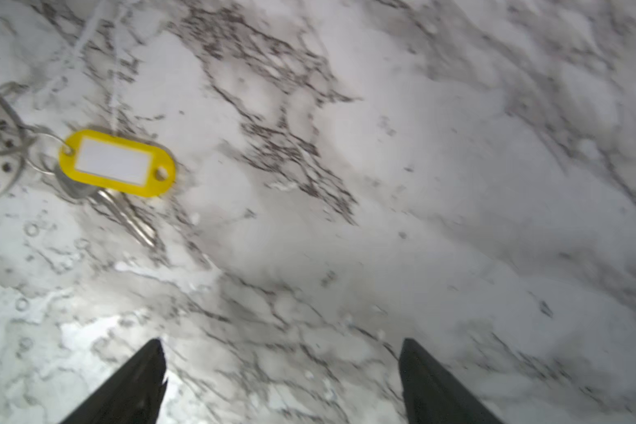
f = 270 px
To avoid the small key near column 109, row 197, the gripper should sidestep right.
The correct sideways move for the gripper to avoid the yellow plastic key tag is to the right.
